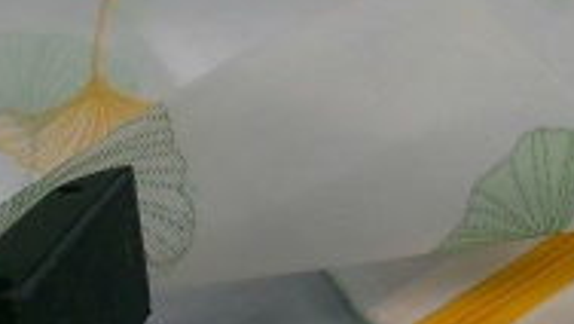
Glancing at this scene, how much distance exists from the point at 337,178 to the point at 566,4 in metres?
0.08

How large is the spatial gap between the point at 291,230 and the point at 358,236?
0.047 feet

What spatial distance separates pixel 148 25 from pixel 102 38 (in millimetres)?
14

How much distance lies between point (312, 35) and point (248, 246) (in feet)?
0.15

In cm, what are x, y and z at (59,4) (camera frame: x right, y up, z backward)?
(-6.9, 4.8, -21.3)

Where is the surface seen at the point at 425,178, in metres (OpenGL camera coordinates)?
(0.030, -0.004, -0.141)

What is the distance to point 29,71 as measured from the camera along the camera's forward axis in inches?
7.90

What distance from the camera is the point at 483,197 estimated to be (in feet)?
0.47

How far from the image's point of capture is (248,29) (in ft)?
0.68

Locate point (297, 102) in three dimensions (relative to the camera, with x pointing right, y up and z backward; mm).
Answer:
(2, 12, -140)

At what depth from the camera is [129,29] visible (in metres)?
0.21

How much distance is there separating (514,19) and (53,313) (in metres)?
0.13

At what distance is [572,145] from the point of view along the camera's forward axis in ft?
0.47

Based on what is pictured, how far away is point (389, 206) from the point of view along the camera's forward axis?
5.46 inches

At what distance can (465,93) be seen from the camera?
0.474 ft

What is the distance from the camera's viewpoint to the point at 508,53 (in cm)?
15.2

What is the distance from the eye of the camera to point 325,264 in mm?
135
